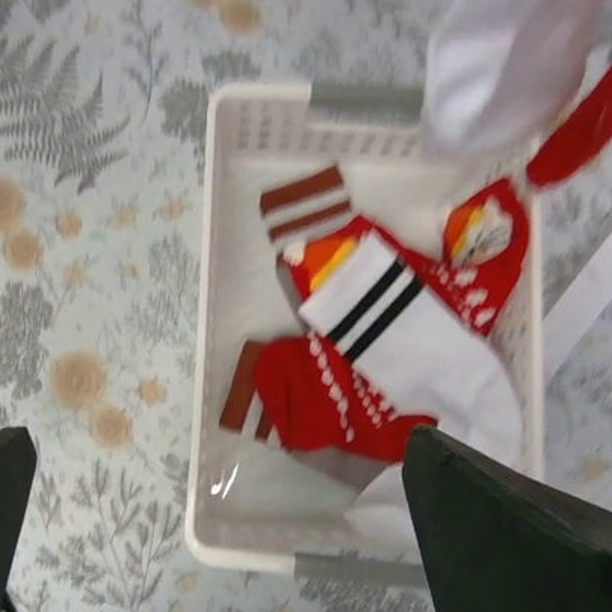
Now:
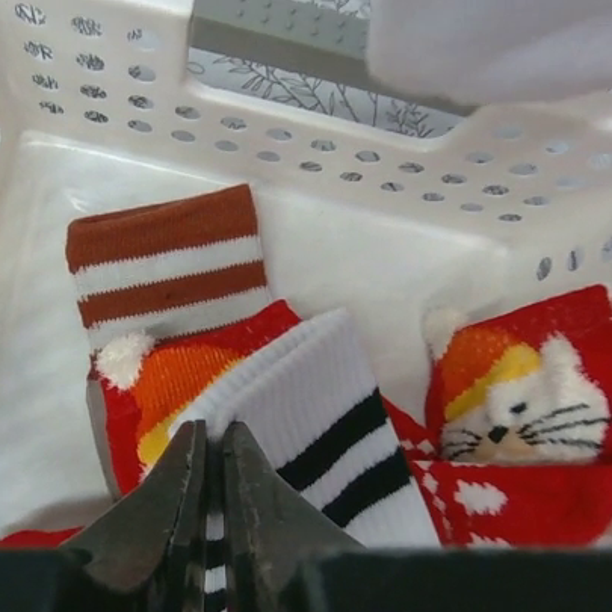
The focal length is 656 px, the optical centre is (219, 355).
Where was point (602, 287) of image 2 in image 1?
[506, 177]
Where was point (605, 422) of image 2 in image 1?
[510, 231]
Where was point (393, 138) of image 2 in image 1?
[401, 129]
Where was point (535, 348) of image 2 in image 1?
[481, 209]
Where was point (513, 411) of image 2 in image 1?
[476, 239]
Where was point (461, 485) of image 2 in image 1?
[456, 277]
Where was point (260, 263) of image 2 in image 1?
[348, 200]
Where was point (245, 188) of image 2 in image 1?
[335, 166]
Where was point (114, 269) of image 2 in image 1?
[281, 212]
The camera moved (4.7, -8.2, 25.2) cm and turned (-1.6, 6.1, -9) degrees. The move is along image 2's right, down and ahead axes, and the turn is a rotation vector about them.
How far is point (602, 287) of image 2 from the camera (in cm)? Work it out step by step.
In image 1: (506, 177)
Lens distortion: small
With the camera's turn undone = (506, 177) rotated by (1.6, -6.1, 9) degrees = (453, 205)
Shift in x = 453 - 602 = -149 px
Pixels from centre = 453 - 219 = 234 px
Depth = (focal length * move right - pixels from centre * move ahead) / shift = (656 * 4.7 - 234 * 25.2) / (-149) = (3083.2 - 5896.8) / (-149) = -2813.6 / (-149) = 18.9 cm
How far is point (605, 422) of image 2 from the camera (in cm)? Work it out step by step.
In image 1: (510, 231)
Lens distortion: small
With the camera's turn undone = (510, 231) rotated by (1.6, -6.1, 9) degrees = (448, 258)
Shift in y = 258 - 422 = -164 px
Pixels from centre = 258 - 355 = -97 px
Depth = (focal length * move down - pixels from centre * move ahead) / shift = (656 * (-8.2) - (-97) * 25.2) / (-164) = (-5379.2 - (-2444.4)) / (-164) = -2934.8 / (-164) = 17.9 cm
